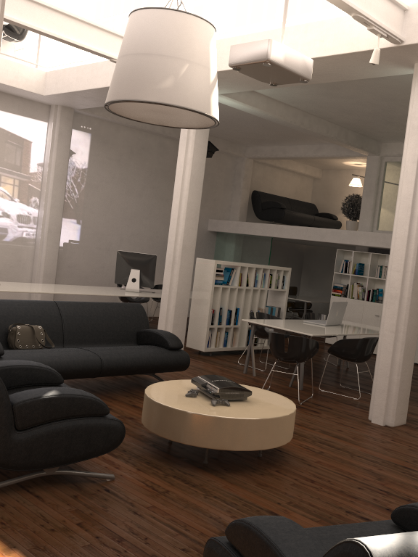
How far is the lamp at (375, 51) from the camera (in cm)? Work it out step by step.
Endpoints: (379, 36), (371, 64)
True size ≈ 35.7 cm
Size in the image = √((379 - 371)² + (64 - 36)²) = 29 px
Focal length ≈ 640 px
Depth = focal length · true size / size in the image = 640 · 35.7 / 29 = 787.9 cm
